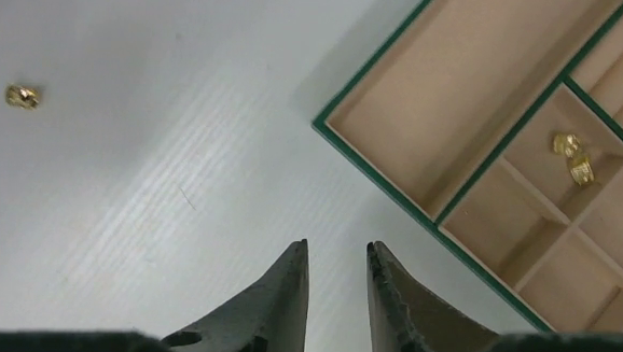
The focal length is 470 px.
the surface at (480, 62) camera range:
21.2 centimeters
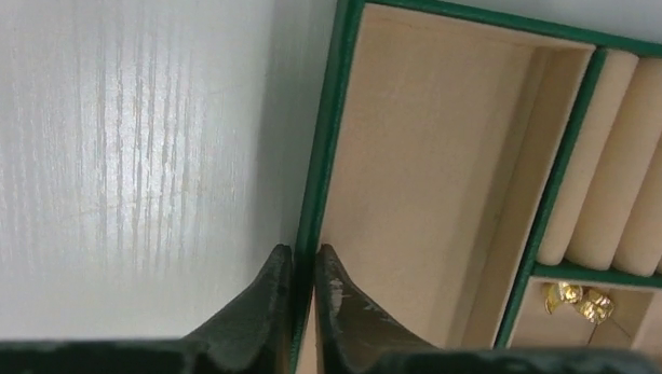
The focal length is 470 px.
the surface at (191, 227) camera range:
14.3 centimeters
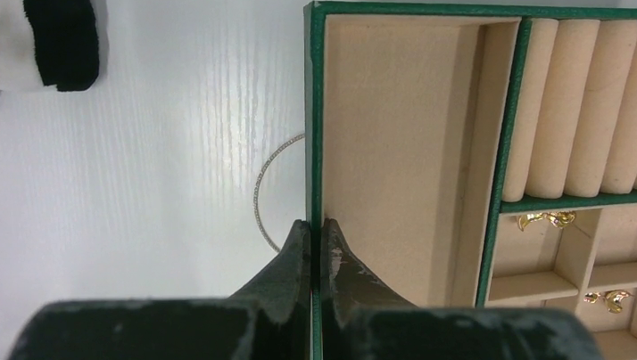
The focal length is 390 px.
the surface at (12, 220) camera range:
27.5 centimeters
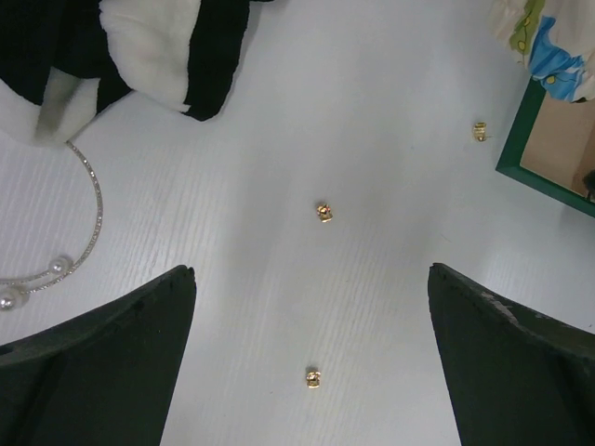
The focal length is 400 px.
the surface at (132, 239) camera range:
27.7 centimeters
